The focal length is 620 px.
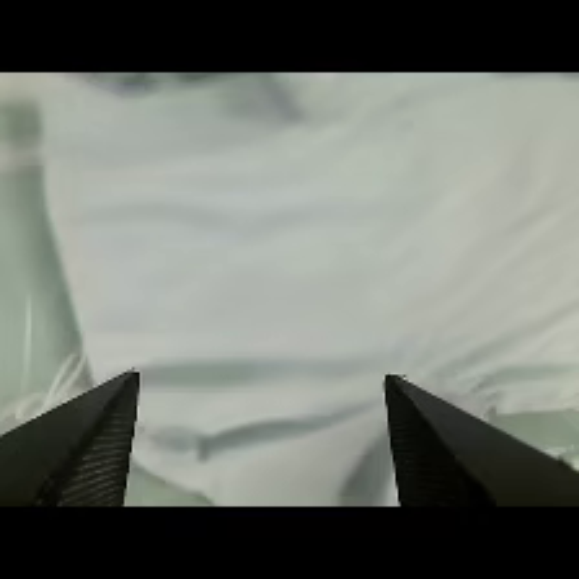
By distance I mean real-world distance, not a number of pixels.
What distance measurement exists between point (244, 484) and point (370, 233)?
0.18 meters

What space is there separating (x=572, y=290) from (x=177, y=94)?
0.25 meters

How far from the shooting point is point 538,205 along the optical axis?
0.29 m

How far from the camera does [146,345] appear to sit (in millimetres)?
262

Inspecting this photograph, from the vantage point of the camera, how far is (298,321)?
0.930ft

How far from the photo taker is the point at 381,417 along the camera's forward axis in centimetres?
36.2

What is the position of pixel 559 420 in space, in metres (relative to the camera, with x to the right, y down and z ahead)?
(0.207, 0.086, 0.444)

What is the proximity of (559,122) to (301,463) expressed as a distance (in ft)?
0.74

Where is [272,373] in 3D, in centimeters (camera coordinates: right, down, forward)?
(0.1, 3.6, 30.2)

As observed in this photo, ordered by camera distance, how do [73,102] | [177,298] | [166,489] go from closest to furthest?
[73,102]
[177,298]
[166,489]

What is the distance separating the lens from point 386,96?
221 millimetres

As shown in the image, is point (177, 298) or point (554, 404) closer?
point (177, 298)

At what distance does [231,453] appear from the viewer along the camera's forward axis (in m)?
0.33

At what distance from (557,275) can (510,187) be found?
0.08 m

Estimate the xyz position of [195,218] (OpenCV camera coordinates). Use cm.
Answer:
(-2.7, -3.0, 22.9)

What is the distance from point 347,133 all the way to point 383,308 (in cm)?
10.0

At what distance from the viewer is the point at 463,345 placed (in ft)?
1.12

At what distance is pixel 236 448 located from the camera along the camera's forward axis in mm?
333

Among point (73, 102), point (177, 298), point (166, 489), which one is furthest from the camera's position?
point (166, 489)

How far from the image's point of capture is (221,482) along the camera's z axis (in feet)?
1.15

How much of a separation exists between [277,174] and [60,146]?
7.6cm

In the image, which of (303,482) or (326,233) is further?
(303,482)

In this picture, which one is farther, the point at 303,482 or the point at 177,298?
the point at 303,482
